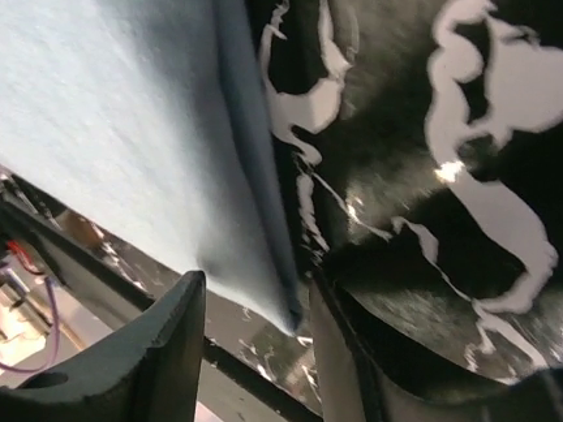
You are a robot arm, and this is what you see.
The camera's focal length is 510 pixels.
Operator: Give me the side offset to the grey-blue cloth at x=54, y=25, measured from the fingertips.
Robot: 1.7 in left.
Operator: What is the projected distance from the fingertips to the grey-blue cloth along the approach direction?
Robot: 0.8 in.
